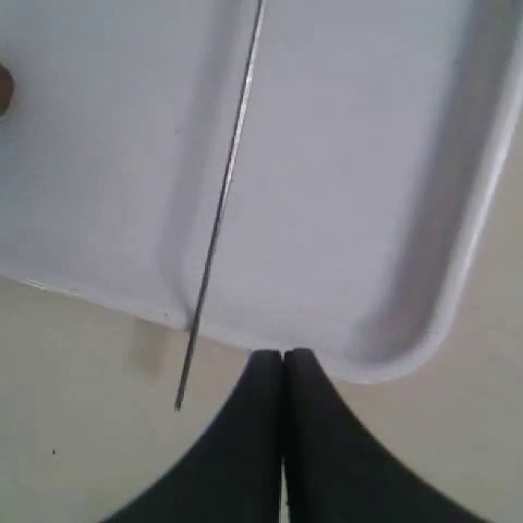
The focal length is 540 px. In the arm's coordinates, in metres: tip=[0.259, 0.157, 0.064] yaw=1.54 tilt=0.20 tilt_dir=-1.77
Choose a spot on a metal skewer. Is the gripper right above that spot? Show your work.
Metal skewer: at (251, 53)
Going straight down, the gripper lands at: (320, 274)
Offset right in the image ≈ -0.027 m
Offset up in the image ≈ 0.072 m
Image right, in the arm's axes = (cos(yaw), sin(yaw)) = (cos(1.54), sin(1.54)) = (0.031, 1.000)
Image up, in the arm's axes = (-sin(yaw), cos(yaw)) = (-1.000, 0.031)
Move = offset right × image right + offset up × image up = -0.027 × (0.031, 1.000) + 0.072 × (-1.000, 0.031) = (-0.073, -0.025) m
Target = tip + move = (0.259, 0.157) + (-0.073, -0.025) = (0.186, 0.132) m
Length of the move = √((-0.073)² + (-0.025)²) = 0.077 m
Lined up (within 0.02 m)? 0.077 ≥ 0.02, so no
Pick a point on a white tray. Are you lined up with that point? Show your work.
White tray: at (386, 100)
Going straight down, the gripper lands at: (320, 274)
Offset right in the image ≈ 0.017 m
Offset up in the image ≈ 0.060 m
Image right, in the arm's axes = (cos(yaw), sin(yaw)) = (cos(1.54), sin(1.54)) = (0.031, 1.000)
Image up, in the arm's axes = (-sin(yaw), cos(yaw)) = (-1.000, 0.031)
Move = offset right × image right + offset up × image up = 0.017 × (0.031, 1.000) + 0.060 × (-1.000, 0.031) = (-0.059, 0.019) m
Target = tip + move = (0.259, 0.157) + (-0.059, 0.019) = (0.200, 0.176) m
Length of the move = √((-0.059)² + 0.019²) = 0.062 m
Lined up (within 0.02 m)? 0.062 ≥ 0.02, so no
